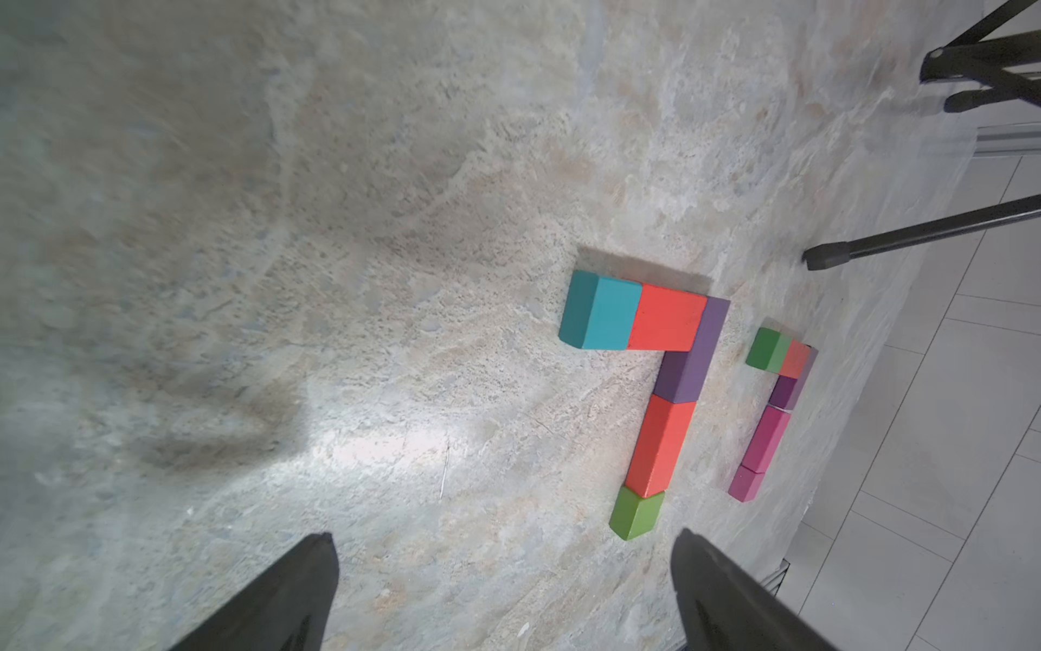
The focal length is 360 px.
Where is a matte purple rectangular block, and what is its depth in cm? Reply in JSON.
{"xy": [685, 367], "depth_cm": 20.4}
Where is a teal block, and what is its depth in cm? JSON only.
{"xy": [602, 304], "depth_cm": 14.8}
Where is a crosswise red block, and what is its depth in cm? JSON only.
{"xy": [670, 310], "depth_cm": 17.7}
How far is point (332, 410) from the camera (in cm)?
11.3
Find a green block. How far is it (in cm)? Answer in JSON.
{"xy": [634, 516], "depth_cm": 22.8}
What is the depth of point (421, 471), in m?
0.14
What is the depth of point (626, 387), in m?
0.20
